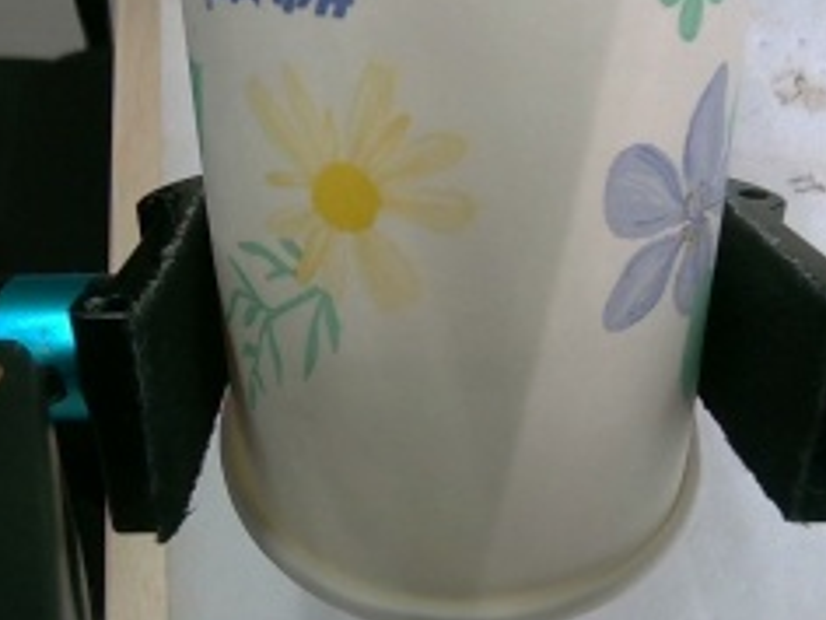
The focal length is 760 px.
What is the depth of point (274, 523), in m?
0.095
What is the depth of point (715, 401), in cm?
10.0
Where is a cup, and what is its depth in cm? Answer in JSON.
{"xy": [456, 183], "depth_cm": 7.0}
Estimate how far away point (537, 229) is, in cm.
7.2
